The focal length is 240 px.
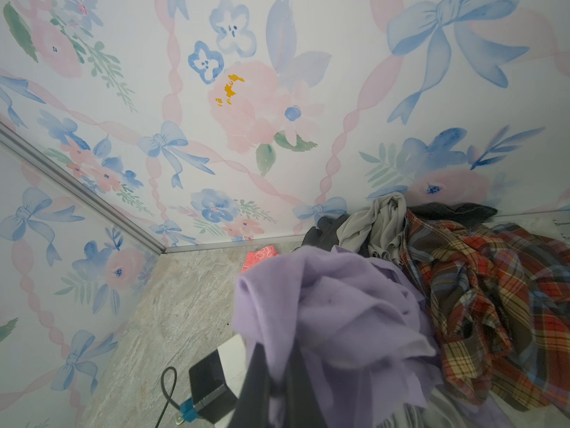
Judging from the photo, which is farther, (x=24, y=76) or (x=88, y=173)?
(x=88, y=173)

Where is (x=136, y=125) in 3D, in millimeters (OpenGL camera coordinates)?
(-331, 187, -525)

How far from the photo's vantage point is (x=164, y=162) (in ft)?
1.966

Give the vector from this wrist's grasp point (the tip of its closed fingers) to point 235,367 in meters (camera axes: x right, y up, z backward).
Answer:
(-0.030, -0.048, -0.069)

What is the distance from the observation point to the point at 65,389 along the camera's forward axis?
2.157 ft

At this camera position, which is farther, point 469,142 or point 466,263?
point 469,142

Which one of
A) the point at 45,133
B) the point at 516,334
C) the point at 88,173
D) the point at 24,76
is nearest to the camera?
the point at 516,334

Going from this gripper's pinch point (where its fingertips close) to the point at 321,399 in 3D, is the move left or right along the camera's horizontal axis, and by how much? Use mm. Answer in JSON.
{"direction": "right", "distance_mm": 18}

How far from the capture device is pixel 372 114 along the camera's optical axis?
41.8cm

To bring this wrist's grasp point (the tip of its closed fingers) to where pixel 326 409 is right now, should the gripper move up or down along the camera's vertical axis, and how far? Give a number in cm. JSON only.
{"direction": "down", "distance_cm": 1.9}

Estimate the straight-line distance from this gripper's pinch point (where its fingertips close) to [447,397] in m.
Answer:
0.375

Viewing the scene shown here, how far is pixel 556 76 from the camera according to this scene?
33.7 centimetres

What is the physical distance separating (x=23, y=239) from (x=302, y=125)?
0.781 m

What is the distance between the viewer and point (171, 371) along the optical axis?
60.7cm

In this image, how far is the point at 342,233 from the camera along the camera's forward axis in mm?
526

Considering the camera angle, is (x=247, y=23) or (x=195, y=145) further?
(x=195, y=145)

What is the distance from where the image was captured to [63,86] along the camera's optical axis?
48.5cm

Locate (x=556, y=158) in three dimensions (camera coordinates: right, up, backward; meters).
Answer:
(0.458, 0.088, -0.422)

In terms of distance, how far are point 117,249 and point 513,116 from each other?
3.532 feet

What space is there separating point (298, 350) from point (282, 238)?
64.6 centimetres

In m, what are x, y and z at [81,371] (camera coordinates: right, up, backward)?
(-0.609, -0.440, -0.696)

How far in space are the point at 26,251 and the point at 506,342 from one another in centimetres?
102.5

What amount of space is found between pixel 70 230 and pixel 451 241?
3.186ft

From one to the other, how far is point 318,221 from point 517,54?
43.5cm

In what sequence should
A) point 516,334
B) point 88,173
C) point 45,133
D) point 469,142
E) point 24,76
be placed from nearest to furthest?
point 516,334 < point 469,142 < point 24,76 < point 45,133 < point 88,173

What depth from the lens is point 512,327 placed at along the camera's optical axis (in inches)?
12.69

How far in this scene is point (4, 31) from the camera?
0.419 metres
